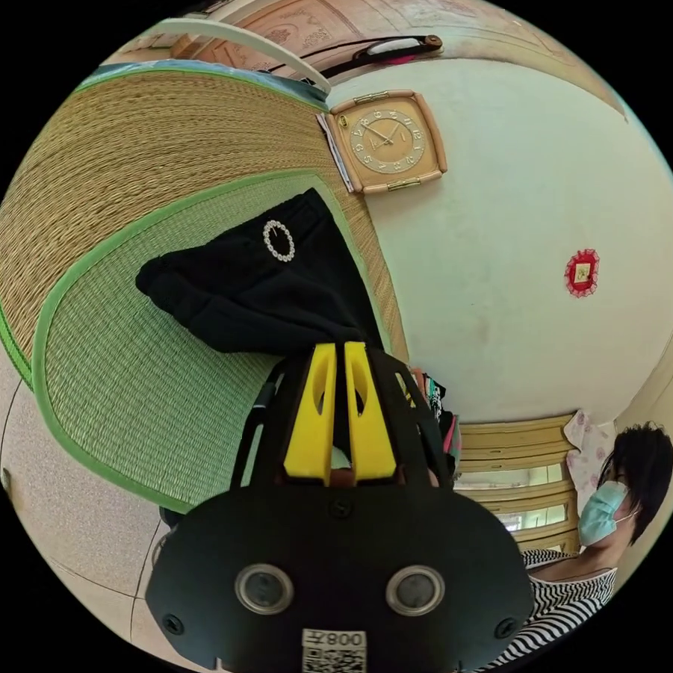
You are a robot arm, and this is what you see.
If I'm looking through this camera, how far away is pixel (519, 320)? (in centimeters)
Maybe 105.8 centimeters.
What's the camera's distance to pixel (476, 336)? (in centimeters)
About 128.1 centimeters.
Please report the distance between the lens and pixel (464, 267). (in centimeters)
Roughly 101.1 centimeters from the viewpoint.
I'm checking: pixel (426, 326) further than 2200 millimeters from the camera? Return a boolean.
False
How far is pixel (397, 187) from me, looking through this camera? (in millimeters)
Estimated at 789 millimeters.
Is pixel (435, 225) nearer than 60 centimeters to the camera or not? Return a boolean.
False
